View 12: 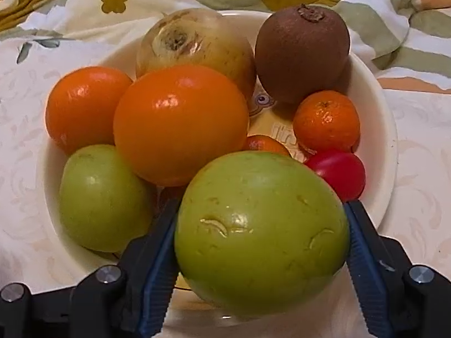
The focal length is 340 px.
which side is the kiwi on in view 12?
right
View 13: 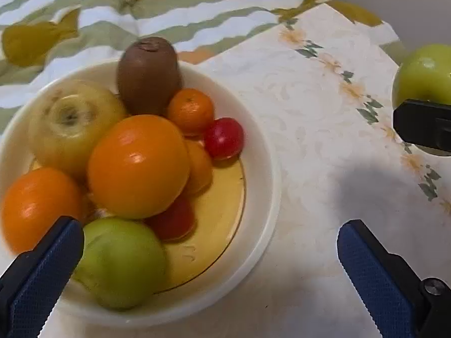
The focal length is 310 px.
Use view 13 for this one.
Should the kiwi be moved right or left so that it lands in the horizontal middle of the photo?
right
